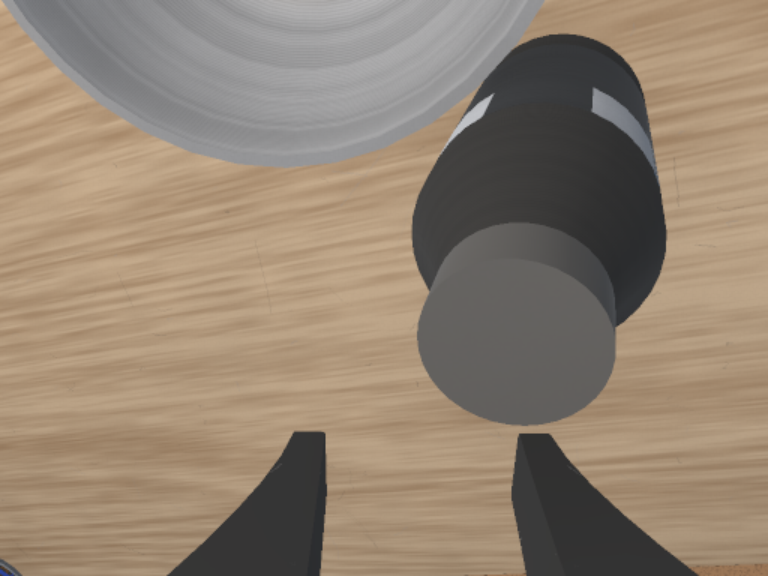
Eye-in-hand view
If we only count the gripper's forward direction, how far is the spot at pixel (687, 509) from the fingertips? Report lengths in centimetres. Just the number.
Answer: 7.9
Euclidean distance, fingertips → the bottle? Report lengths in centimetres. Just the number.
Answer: 6.7
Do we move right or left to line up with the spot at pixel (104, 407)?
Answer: left
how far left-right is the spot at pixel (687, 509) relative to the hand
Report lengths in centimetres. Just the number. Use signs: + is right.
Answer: 10.3
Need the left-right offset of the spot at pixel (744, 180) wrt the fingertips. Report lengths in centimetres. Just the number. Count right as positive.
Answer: 9.5
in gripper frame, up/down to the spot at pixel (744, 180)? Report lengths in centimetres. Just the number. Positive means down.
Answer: -3.7
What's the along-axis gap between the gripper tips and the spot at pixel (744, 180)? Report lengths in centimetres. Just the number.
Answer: 7.7
